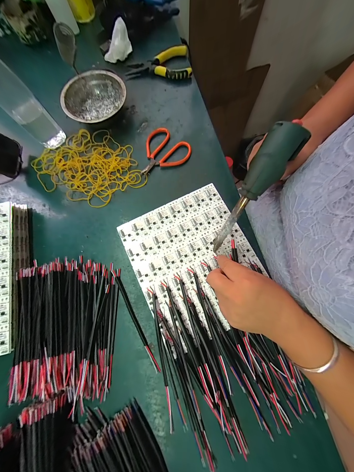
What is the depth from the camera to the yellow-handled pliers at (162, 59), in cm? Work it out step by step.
Edge pixels: (127, 78), (190, 66)
True size across the view ≈ 14.3 cm
Size in the image = √((190 − 127)² + (78 − 66)²) = 64 px
Focal length ≈ 150 px
Depth = focal length × true size / size in the image = 150 × 14.3 / 64 = 33.5 cm
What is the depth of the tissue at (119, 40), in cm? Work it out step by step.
Edge pixels: (121, 17), (107, 61)
True size across the view ≈ 10.3 cm
Size in the image = √((121 − 107)² + (61 − 17)²) = 46 px
Depth = focal length × true size / size in the image = 150 × 10.3 / 46 = 33.6 cm
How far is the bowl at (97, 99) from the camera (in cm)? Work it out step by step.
Edge pixels: (59, 97), (126, 97)
True size across the view ≈ 14.0 cm
Size in the image = 126 − 59 = 67 px
Depth = focal length × true size / size in the image = 150 × 14.0 / 67 = 31.3 cm
